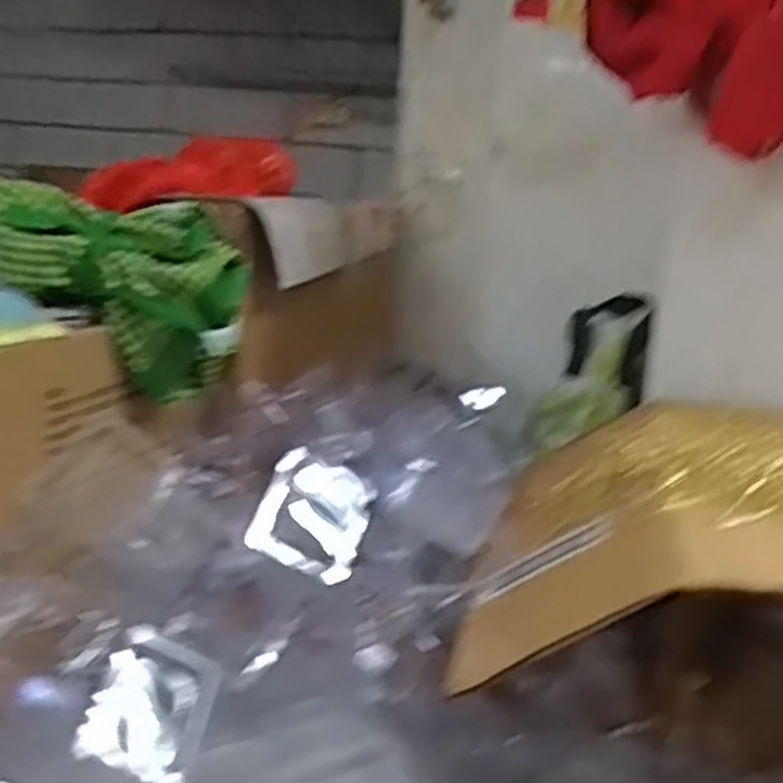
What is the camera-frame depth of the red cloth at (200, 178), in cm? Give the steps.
Opposite edges: (80, 186), (295, 164)
Real size parallel to the image plane ≈ 22.0 cm
Apparent size = √((295 - 80)² + (186 - 164)²) = 216 px
Focal length ≈ 850 px
Depth = focal length · real size / apparent size = 850 · 22.0 / 216 = 86.6 cm
